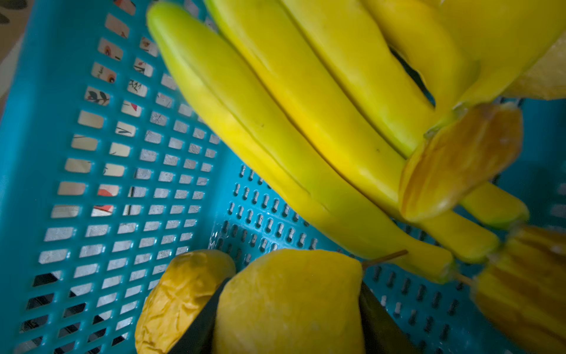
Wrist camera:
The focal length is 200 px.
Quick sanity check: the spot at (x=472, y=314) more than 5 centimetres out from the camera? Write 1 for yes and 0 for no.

1

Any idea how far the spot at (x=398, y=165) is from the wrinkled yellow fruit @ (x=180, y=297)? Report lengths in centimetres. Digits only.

13.6

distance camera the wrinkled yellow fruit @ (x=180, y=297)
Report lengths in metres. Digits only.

0.114

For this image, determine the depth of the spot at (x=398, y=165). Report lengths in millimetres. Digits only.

94

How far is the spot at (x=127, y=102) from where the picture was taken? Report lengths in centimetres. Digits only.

10.6

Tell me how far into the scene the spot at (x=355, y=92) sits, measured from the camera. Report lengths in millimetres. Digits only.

95

